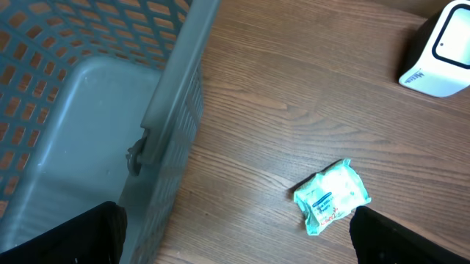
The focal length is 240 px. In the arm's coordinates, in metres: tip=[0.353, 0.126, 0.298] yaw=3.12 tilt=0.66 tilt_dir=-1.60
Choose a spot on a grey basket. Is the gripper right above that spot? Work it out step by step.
Grey basket: pixel (92, 50)
Spot straight below the gripper: (233, 190)
Error right in the image ≈ -0.233 m
Error up in the image ≈ 0.220 m
Image right, in the arm's axes = (cos(yaw), sin(yaw)) = (cos(3.12), sin(3.12)) = (-1.000, 0.022)
Image up, in the arm's axes = (-sin(yaw), cos(yaw)) = (-0.022, -1.000)
Move = error right · image right + error up · image up = -0.233 · (-1.000, 0.022) + 0.220 · (-0.022, -1.000) = (0.228, -0.225) m
Target = tip + move = (0.353, 0.126) + (0.228, -0.225) = (0.581, -0.099) m
Length of the move = √(0.228² + (-0.225)²) = 0.320 m
Lined up (within 0.02 m)? 0.320 ≥ 0.02, so no
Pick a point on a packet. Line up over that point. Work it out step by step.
Packet: pixel (332, 193)
Spot straight below the gripper: (233, 190)
Error right in the image ≈ 0.153 m
Error up in the image ≈ -0.003 m
Image right, in the arm's axes = (cos(yaw), sin(yaw)) = (cos(3.12), sin(3.12)) = (-1.000, 0.022)
Image up, in the arm's axes = (-sin(yaw), cos(yaw)) = (-0.022, -1.000)
Move = error right · image right + error up · image up = 0.153 · (-1.000, 0.022) + (-0.003) · (-0.022, -1.000) = (-0.153, 0.006) m
Target = tip + move = (0.353, 0.126) + (-0.153, 0.006) = (0.200, 0.132) m
Length of the move = √((-0.153)² + 0.006²) = 0.153 m
Lined up before the move (within 0.02 m)? 0.153 ≥ 0.02, so no
